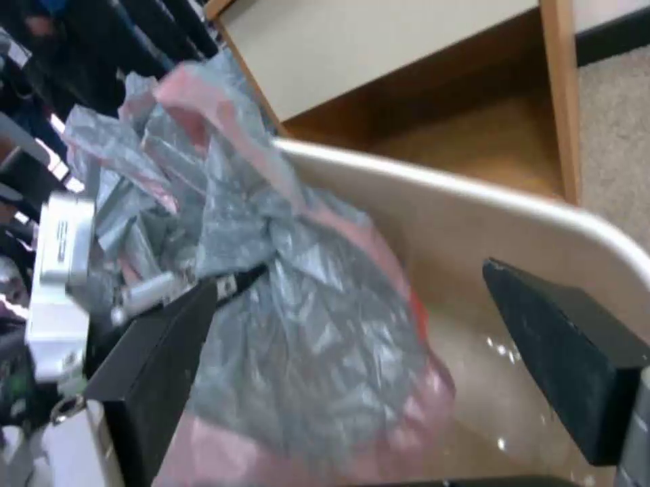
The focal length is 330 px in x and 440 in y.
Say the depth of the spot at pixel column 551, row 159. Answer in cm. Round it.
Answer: 49
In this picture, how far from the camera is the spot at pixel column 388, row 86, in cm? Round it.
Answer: 79
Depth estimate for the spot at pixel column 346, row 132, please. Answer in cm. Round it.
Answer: 71
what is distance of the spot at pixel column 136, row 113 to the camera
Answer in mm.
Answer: 1061
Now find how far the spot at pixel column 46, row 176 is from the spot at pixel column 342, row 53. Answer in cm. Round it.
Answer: 214
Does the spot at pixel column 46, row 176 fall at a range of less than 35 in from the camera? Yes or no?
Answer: no
